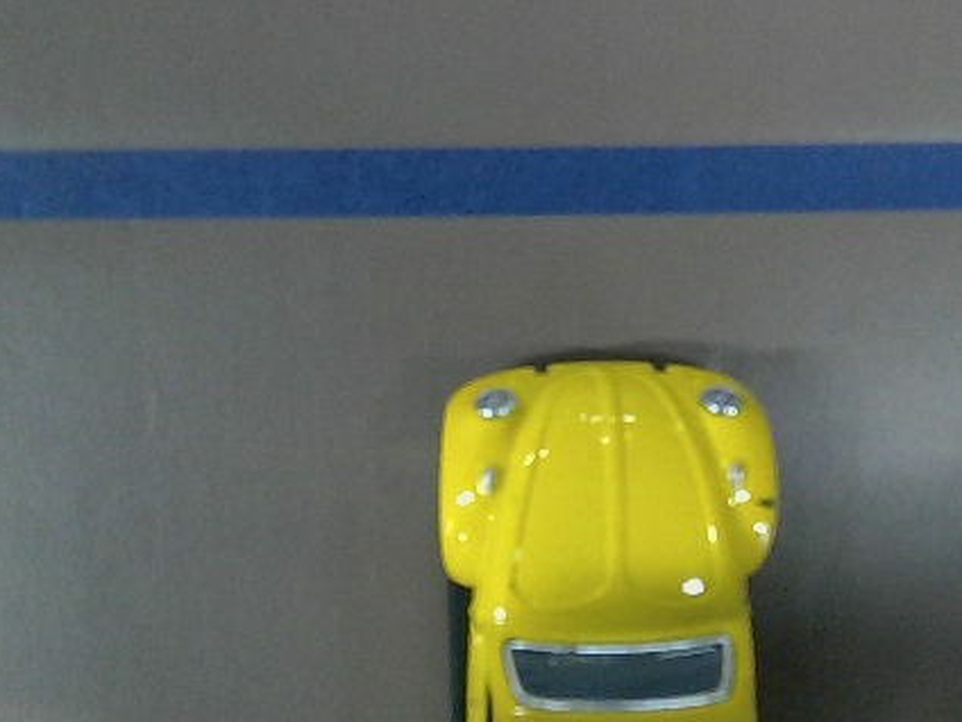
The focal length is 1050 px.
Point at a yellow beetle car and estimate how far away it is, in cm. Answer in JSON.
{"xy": [611, 487], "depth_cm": 14.0}
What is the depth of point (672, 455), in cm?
14.2
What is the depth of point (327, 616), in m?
0.173
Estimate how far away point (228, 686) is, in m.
0.175
